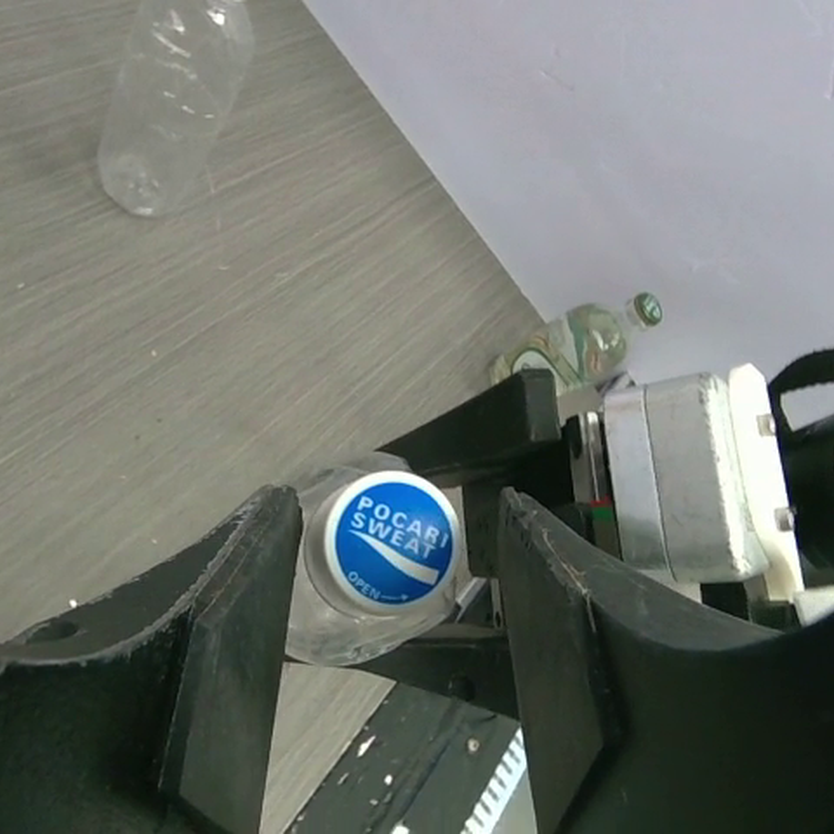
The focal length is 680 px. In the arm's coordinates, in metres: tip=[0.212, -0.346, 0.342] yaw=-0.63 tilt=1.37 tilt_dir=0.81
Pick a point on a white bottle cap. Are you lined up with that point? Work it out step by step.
White bottle cap: pixel (384, 537)
Where the gripper would land if lowered straight down: (98, 658)
Offset right in the image ≈ -0.006 m (as if seen from straight overhead; perspective puts the point's pixel right of the landing spot)
Offset up in the image ≈ -0.009 m (as if seen from straight overhead; perspective puts the point's pixel above the landing spot)
Image right, in the arm's axes = (cos(yaw), sin(yaw)) = (cos(-0.63), sin(-0.63)) = (0.808, -0.589)
Image up, in the arm's axes = (-sin(yaw), cos(yaw)) = (0.589, 0.808)
Move = offset right × image right + offset up × image up = -0.006 × (0.808, -0.589) + (-0.009) × (0.589, 0.808) = (-0.010, -0.004) m
Target = tip + move = (0.212, -0.346) + (-0.010, -0.004) = (0.202, -0.350) m
Length of the move = √((-0.010)² + (-0.004)²) = 0.011 m
Lined up (within 0.02 m)? 0.011 < 0.02, so yes
